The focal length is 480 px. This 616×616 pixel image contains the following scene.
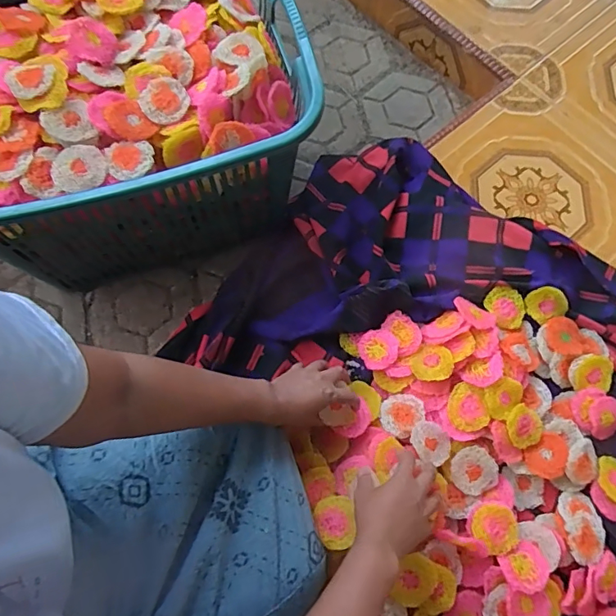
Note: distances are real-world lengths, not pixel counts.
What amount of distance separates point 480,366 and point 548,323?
14.5 centimetres

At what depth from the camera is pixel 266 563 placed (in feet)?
1.788

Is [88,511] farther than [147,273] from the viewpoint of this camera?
No

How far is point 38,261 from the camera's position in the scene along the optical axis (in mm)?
730

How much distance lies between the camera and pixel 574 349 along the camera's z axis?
743mm

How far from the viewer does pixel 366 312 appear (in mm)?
742

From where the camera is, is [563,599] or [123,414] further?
[563,599]

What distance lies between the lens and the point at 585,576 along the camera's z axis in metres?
0.636

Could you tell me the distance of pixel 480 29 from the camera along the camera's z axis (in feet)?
3.215

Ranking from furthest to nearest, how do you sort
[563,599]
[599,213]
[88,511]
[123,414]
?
[599,213]
[563,599]
[88,511]
[123,414]

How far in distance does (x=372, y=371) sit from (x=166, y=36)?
56.4cm

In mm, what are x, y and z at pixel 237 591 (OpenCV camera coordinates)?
(-75, 305, 522)

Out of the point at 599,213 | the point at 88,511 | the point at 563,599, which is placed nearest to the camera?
the point at 88,511

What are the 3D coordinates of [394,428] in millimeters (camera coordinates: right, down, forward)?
(123, 171, 687)

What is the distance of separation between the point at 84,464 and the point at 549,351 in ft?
2.146

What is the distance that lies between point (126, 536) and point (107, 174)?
42.2 cm

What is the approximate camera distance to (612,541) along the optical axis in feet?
2.244

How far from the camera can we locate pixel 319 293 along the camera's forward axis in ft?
2.549

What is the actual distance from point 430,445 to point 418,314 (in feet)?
0.631

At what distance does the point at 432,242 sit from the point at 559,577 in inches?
20.02

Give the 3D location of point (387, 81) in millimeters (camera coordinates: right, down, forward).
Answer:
(172, -494, 1056)

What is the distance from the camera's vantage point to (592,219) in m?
0.844

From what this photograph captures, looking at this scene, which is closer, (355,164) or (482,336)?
(482,336)
